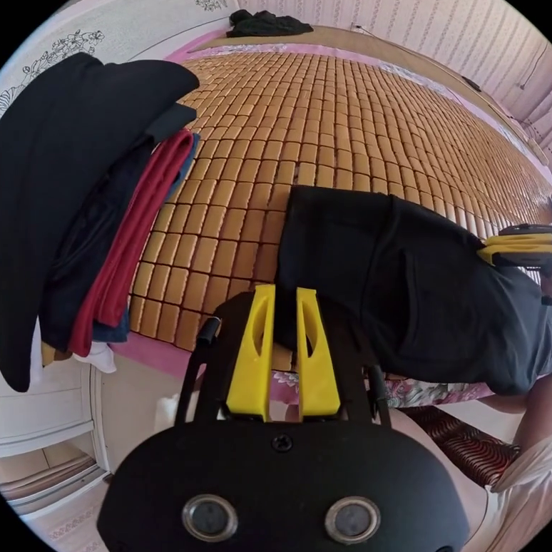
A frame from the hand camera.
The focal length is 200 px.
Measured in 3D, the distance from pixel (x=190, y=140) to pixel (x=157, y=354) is 28 cm.
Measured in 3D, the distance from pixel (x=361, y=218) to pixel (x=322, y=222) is 5 cm.
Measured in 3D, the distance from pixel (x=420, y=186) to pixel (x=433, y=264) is 14 cm.
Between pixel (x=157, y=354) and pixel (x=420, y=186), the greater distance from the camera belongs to pixel (x=420, y=186).
